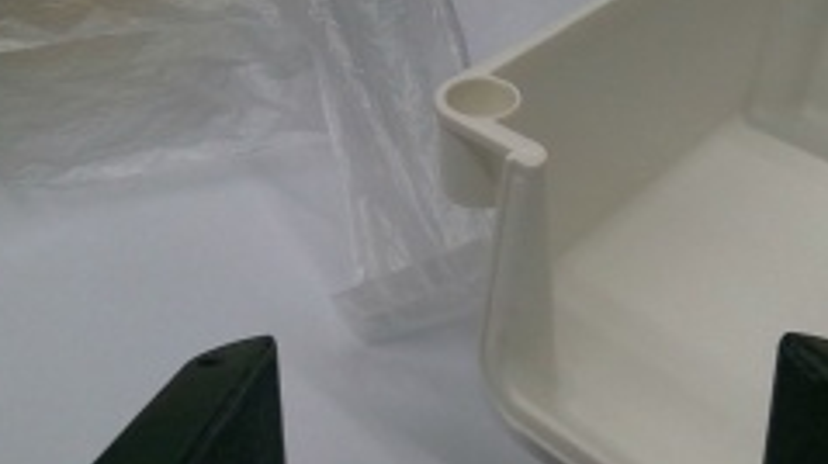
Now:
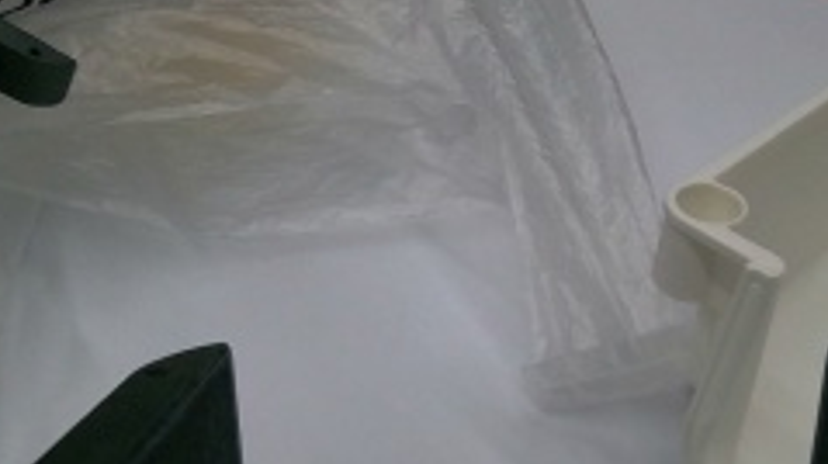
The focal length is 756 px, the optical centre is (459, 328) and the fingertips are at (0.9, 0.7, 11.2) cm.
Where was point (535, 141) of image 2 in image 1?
[347, 60]
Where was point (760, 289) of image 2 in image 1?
[524, 181]
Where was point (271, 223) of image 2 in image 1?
[92, 168]
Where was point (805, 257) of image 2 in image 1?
[647, 170]
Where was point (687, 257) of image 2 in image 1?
[465, 158]
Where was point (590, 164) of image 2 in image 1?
[413, 83]
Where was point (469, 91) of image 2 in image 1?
[285, 14]
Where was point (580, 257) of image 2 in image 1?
[391, 177]
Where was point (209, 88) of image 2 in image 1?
[2, 23]
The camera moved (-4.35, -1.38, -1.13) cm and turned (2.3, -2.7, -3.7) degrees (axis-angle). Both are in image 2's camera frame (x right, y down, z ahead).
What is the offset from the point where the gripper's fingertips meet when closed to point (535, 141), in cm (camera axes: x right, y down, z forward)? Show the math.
Match in image 1: (347, 60)
Lens distortion: small
Corrected for the turn = (347, 60) rotated by (-2.3, 2.7, 3.7) degrees = (401, 90)
Parallax in x = 401 - 535 = -134 px
Pixels from centre = 401 - 459 = -58 px
Depth = (focal length * move right - pixels from centre * move ahead) / parallax = (756 * (-4.35) - (-58) * (-1.13)) / (-134) = (-3288.6 - 65.54) / (-134) = -3354.14 / (-134) = 25.0 cm
Right of the camera = (x - centre x) * depth / focal length = (535 - 459) * 25.0 / 756 = 2.5 cm
Down from the camera = (y - centre y) * depth / focal length = (141 - 328) * 25.0 / 756 = -6.2 cm
Offset = (right, down, depth) - fingertips = (2.5, -6.2, 25.0) - (0.9, 0.7, 11.2) = (1.6, -6.9, 13.8) cm
Between the fingers? no
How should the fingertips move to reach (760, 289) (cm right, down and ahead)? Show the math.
Match in image 1: (524, 181)
Lens distortion: small
Corrected for the turn = (524, 181) rotated by (-2.3, 2.7, 3.7) degrees = (568, 217)
Parallax in x = 568 - 760 = -192 px
Pixels from centre = 568 - 459 = 109 px
Depth = (focal length * move right - pixels from centre * move ahead) / parallax = (756 * (-4.35) - 109 * (-1.13)) / (-192) = (-3288.6 - (-123.17)) / (-192) = -3165.43 / (-192) = 16.5 cm
Right of the camera = (x - centre x) * depth / focal length = (760 - 459) * 16.5 / 756 = 6.6 cm
Down from the camera = (y - centre y) * depth / focal length = (289 - 328) * 16.5 / 756 = -0.9 cm
Offset = (right, down, depth) - fingertips = (6.6, -0.9, 16.5) - (0.9, 0.7, 11.2) = (5.7, -1.6, 5.3) cm
Between the fingers? no
